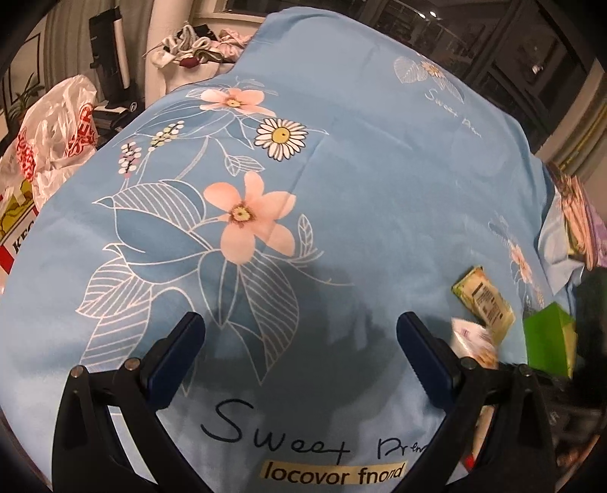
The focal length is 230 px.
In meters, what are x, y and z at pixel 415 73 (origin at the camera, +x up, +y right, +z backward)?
(0.374, 0.238, -0.350)

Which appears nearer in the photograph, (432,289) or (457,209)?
(432,289)

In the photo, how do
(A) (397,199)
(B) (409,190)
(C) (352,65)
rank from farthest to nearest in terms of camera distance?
(C) (352,65)
(B) (409,190)
(A) (397,199)

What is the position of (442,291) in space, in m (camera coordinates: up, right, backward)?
(-0.044, 0.142, -0.205)

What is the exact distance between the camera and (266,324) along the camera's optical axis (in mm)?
138

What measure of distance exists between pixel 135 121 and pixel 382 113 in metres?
0.422

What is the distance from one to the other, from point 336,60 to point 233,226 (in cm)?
41.8

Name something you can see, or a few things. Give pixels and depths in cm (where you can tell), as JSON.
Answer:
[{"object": "green box", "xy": [550, 341]}, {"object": "sheet", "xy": [379, 190], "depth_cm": 25.7}, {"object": "yellow-green packet", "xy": [484, 299], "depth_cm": 19.5}, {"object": "blurred white packet", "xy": [474, 341], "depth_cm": 12.8}, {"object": "cardboard box", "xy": [14, 235]}]

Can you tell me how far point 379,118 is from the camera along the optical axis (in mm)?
383

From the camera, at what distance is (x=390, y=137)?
0.359 metres

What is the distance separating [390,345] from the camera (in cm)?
15.5

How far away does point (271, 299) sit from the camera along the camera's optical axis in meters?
0.148

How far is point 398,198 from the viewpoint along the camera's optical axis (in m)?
0.263

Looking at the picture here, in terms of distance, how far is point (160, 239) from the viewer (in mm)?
140

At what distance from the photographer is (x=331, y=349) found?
0.142 m

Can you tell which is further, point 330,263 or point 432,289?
point 432,289

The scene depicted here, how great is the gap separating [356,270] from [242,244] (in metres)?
0.091

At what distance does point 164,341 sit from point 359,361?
4.78 inches
